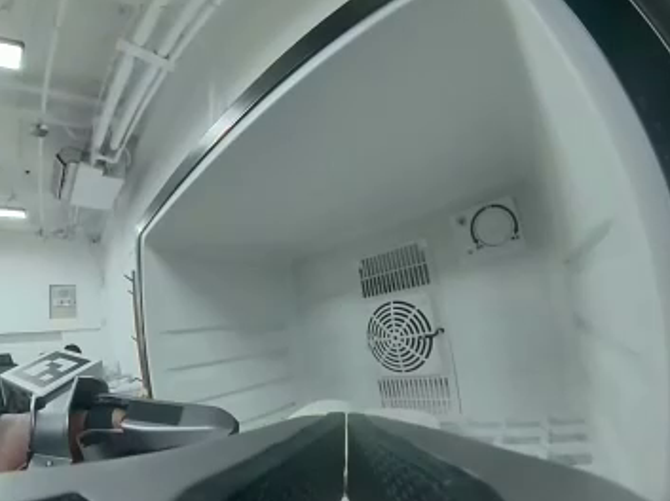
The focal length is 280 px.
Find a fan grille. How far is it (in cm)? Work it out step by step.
Position in the image: (403, 340)
Edges: (370, 316), (430, 356)
Size in pixels = √((430 − 370)² + (356 − 316)²) = 72 px
Physical size ≈ 7.9 cm
Distance = focal length × physical size ÷ size in pixels = 280 × 7.9 ÷ 72 = 30.7 cm
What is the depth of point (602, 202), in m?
0.072
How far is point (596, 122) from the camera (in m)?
0.058
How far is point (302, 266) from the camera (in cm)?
41.1
